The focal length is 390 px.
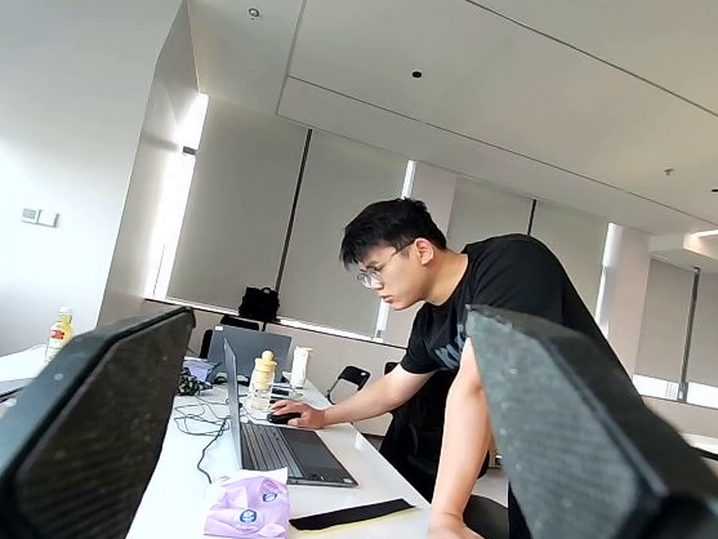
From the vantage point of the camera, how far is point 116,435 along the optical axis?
0.221ft

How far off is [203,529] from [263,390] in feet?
2.26

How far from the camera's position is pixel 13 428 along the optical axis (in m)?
0.05

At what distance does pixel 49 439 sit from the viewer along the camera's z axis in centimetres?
5.3

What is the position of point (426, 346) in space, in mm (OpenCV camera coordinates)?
(170, 197, 998)

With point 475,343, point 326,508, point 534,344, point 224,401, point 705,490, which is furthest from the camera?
point 224,401

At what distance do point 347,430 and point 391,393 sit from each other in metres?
0.19

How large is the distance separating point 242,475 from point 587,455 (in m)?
0.61

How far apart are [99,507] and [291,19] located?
2.56m

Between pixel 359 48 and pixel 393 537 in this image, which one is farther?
pixel 359 48

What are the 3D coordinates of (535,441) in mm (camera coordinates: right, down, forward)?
(33, 32, 73)

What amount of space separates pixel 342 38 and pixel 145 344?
2.53 m

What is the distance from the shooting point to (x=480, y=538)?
574 mm

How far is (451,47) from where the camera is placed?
85.89 inches

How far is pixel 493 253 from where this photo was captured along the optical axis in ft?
2.90

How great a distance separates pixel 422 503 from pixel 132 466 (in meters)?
0.82

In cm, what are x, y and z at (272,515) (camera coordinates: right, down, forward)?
(-12.3, 35.0, 53.1)

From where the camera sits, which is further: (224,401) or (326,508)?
(224,401)

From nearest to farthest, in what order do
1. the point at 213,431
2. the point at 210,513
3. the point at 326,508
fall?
the point at 210,513 < the point at 326,508 < the point at 213,431

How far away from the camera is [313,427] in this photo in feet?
3.58

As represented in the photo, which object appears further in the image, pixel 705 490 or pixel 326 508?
pixel 326 508

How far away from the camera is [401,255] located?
89.9cm

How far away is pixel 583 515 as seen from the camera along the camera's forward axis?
60 millimetres
